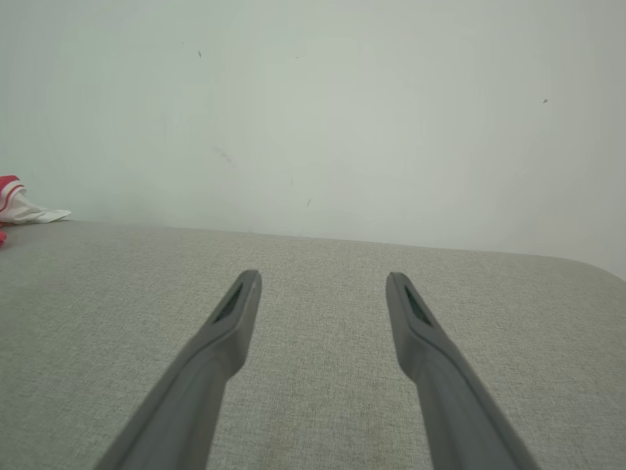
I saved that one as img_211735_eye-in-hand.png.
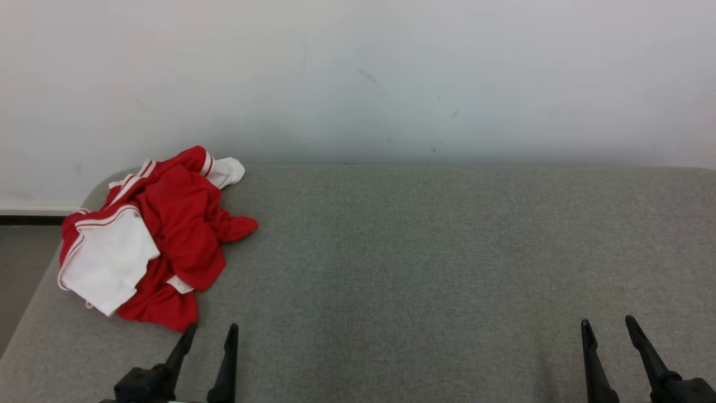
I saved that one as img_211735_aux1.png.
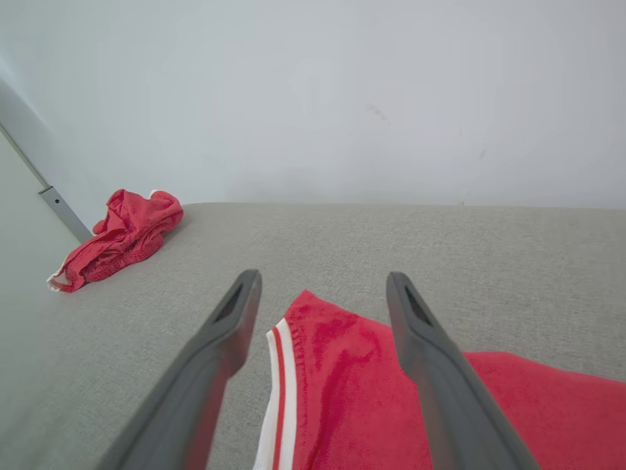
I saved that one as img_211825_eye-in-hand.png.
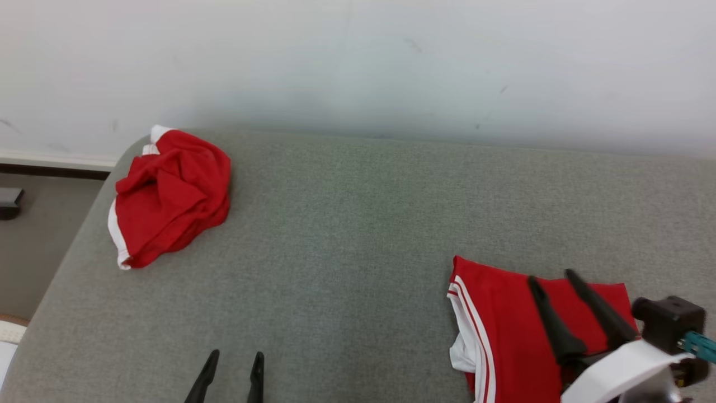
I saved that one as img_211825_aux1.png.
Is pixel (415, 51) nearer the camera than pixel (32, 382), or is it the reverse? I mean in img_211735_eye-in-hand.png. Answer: Should be pixel (32, 382).
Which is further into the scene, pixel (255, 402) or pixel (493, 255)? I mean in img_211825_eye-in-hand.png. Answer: I think pixel (493, 255).
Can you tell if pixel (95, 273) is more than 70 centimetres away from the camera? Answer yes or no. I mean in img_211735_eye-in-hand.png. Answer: No
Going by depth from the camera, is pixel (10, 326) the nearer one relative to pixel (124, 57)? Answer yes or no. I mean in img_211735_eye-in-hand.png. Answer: Yes
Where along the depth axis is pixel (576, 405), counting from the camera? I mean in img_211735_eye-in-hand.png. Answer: It's about 21.0 centimetres away.
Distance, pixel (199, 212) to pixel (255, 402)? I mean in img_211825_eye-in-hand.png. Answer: 36.3 centimetres or so.
